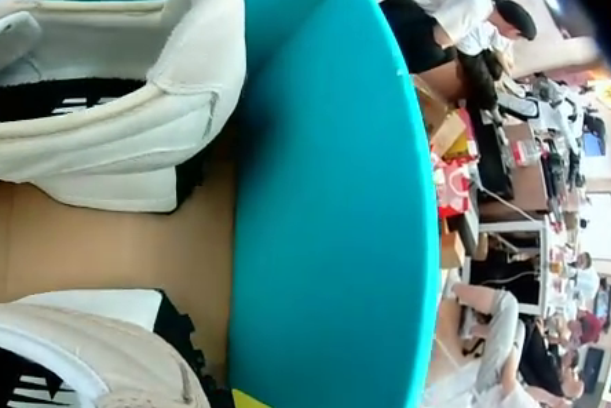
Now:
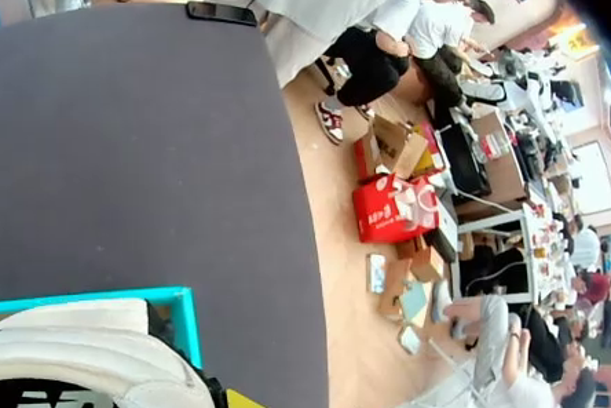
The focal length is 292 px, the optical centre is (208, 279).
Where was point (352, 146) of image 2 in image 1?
hidden
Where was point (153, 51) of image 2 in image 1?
out of view
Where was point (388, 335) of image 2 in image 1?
hidden
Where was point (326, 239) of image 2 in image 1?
hidden
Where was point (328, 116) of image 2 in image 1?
hidden
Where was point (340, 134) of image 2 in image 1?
hidden
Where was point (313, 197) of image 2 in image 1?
hidden
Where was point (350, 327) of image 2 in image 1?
hidden
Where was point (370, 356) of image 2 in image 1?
hidden
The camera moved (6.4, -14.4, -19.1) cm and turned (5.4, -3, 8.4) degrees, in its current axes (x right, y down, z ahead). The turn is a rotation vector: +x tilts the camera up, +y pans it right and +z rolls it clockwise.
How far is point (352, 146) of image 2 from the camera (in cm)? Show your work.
In image 1: hidden, so can't triangulate
Depth: about 142.1 cm
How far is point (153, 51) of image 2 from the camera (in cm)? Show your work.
In image 1: out of view, so can't triangulate
Depth: about 41.5 cm
